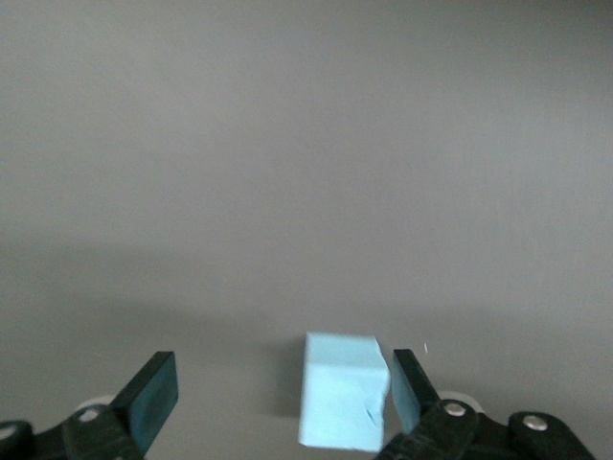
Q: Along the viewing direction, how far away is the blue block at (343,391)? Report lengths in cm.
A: Approximately 27.4 cm.
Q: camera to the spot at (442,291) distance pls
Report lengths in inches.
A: 12.3 in or so.
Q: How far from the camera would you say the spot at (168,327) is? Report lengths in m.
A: Depth: 0.320 m.
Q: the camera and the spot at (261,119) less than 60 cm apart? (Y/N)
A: Y
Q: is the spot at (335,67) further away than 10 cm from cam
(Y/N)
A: Y
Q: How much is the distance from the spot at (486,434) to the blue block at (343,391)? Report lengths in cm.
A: That's roughly 18.5 cm.
